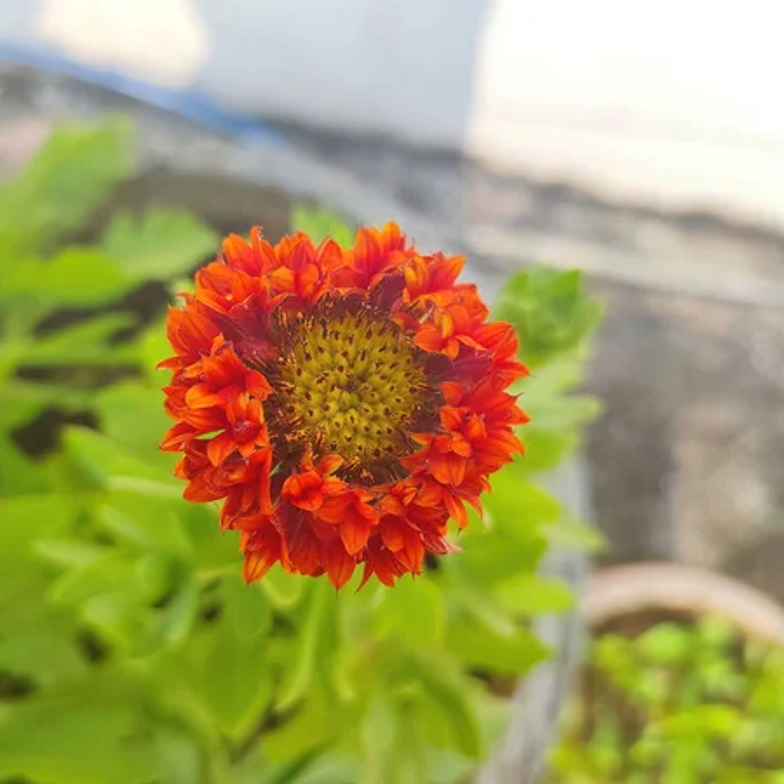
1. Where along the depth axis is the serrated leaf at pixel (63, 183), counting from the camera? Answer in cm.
32.0 centimeters
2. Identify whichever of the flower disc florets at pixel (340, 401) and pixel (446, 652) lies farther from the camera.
Pixel (446, 652)
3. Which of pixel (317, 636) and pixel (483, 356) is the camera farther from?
Pixel (317, 636)
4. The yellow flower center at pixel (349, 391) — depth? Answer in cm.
21.4 centimeters
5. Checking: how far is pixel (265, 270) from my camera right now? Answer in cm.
20.0 centimeters
